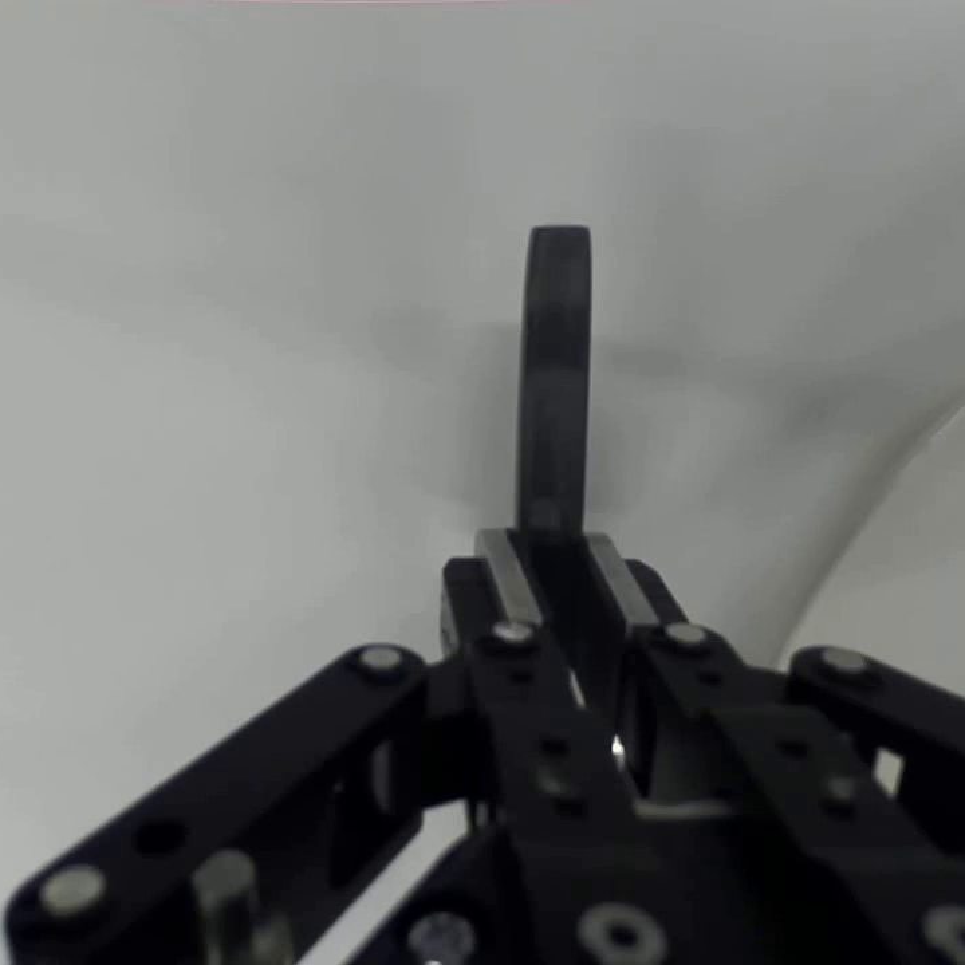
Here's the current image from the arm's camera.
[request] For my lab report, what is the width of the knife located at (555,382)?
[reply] 12 mm
